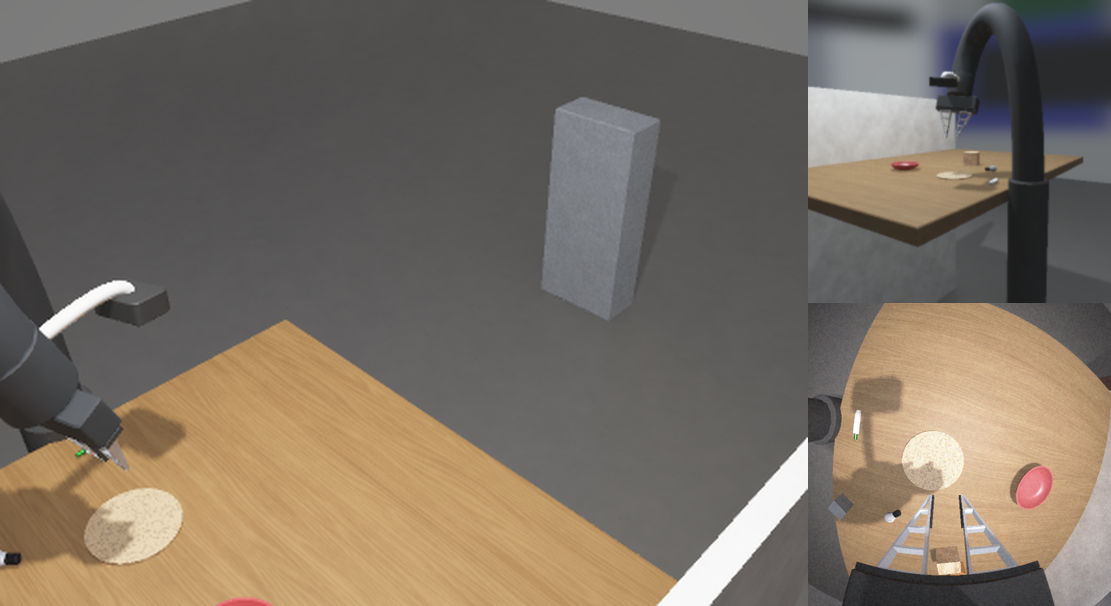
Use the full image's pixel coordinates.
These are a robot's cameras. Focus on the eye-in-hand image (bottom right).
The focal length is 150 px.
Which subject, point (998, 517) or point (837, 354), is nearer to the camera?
point (998, 517)

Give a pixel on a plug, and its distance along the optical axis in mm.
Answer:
(857, 423), 193 mm

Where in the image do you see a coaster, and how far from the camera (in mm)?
[933,460], 233 mm

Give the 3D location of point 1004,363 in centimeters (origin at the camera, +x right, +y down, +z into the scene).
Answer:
(8.2, -15.8, 22.1)

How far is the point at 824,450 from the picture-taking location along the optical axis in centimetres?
92.0

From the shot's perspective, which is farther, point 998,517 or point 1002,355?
point 998,517

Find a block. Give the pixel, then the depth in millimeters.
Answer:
[841, 506], 197 millimeters

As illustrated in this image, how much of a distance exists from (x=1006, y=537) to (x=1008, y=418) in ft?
0.878

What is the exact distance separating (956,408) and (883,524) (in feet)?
0.848

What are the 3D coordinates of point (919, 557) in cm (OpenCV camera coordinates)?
(-8.8, 24.2, 28.0)

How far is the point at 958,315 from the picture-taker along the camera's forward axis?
187mm

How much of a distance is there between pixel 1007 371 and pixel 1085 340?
2.389 metres

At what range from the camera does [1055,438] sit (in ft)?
0.886

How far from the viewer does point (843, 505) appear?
204mm

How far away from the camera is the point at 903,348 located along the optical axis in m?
0.188

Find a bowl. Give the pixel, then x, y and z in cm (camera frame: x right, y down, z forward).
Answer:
[1034,487], at (15.7, 7.2, 28.0)

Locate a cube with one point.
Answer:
(948, 560)

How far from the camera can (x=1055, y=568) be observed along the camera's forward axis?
0.365 metres

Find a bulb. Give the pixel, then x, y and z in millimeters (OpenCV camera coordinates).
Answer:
[891,515], at (-117, 111, 230)

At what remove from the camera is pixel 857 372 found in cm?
18.3

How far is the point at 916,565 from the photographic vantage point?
11.22 inches

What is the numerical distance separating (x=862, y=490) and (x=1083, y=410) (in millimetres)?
521
